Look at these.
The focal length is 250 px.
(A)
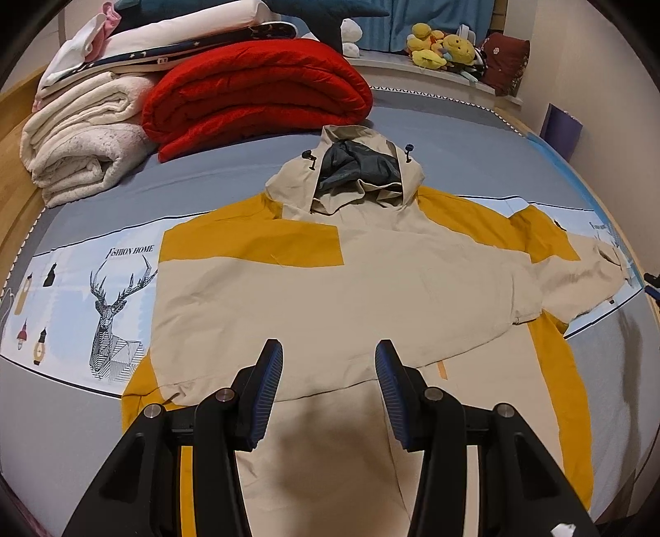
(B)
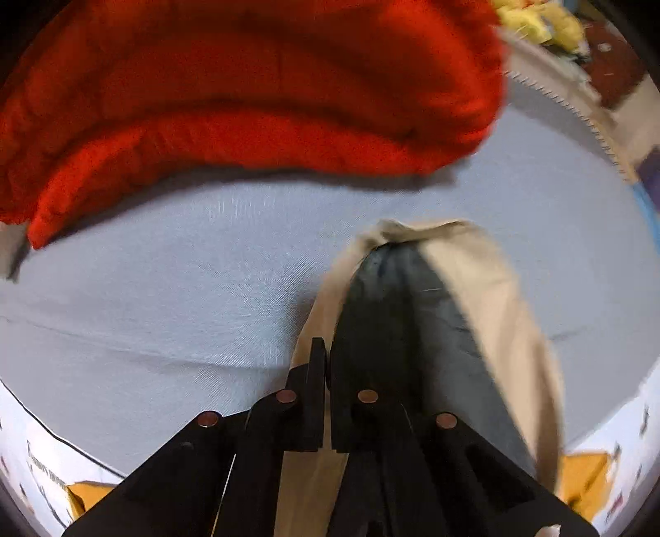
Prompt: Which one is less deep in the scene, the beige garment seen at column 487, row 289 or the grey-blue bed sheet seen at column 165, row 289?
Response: beige garment

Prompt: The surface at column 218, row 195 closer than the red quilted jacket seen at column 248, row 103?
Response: No.

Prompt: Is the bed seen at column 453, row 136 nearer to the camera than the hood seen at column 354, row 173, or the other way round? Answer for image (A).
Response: hood

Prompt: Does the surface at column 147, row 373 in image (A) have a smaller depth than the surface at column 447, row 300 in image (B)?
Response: No.

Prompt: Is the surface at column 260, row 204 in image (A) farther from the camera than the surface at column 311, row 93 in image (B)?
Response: Yes.

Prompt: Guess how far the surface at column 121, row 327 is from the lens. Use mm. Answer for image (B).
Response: 160

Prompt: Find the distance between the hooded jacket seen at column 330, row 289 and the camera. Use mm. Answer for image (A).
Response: 299

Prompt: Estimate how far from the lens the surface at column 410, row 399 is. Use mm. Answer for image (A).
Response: 78

